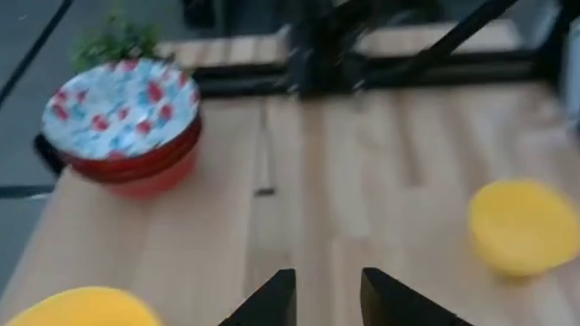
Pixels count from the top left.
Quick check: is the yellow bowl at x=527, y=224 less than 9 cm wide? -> Nope.
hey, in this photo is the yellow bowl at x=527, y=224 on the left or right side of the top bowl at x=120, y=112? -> right
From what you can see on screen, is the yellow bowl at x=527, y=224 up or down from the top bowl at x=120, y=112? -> down
